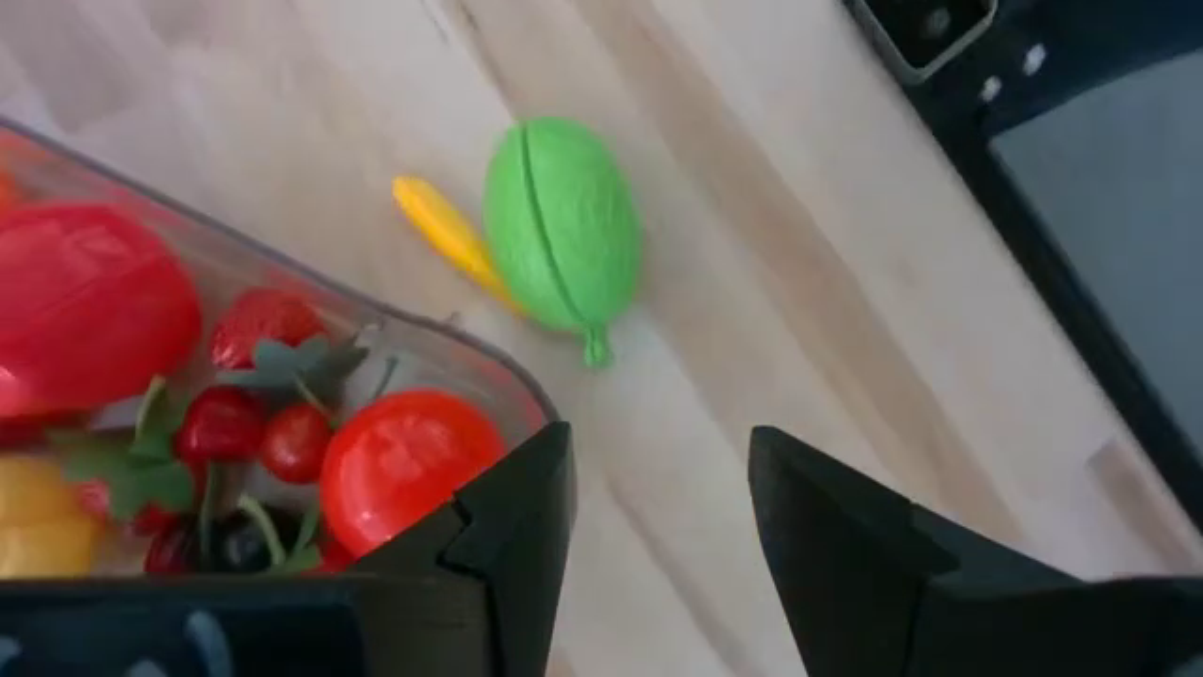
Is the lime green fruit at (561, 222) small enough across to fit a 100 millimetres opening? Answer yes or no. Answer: yes
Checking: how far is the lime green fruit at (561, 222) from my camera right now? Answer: 7.1 inches
